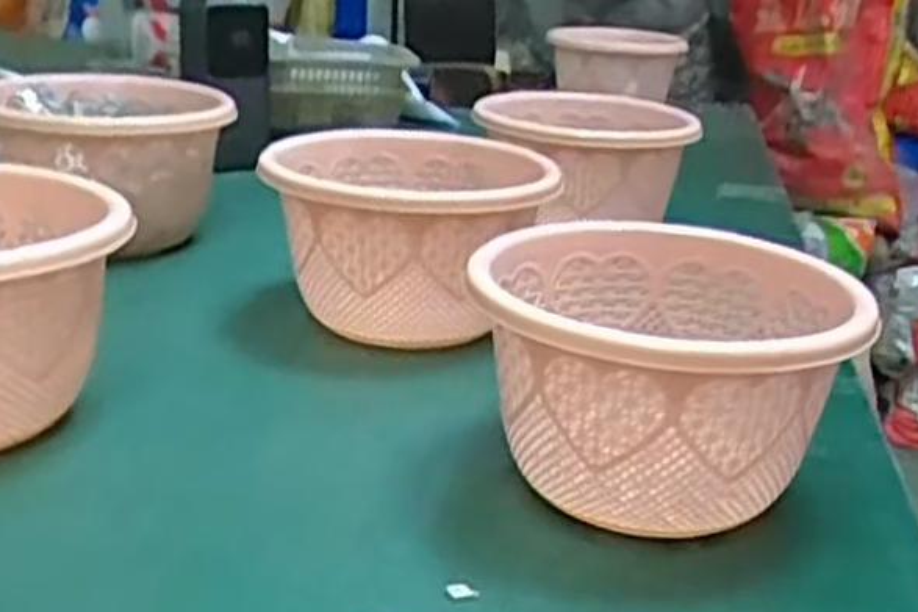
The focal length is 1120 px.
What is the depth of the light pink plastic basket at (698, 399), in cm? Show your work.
Opposite edges: (475, 300), (877, 302)
Real span ≈ 15.3 cm
Span in the image = √((877 - 475)² + (302 - 300)²) = 402 px
Depth = focal length × real span / span in the image = 1120 × 15.3 / 402 = 42.6 cm
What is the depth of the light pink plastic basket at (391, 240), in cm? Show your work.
Opposite edges: (256, 170), (561, 172)
Real span ≈ 15.8 cm
Span in the image = √((561 - 256)² + (172 - 170)²) = 305 px
Depth = focal length × real span / span in the image = 1120 × 15.8 / 305 = 58.0 cm
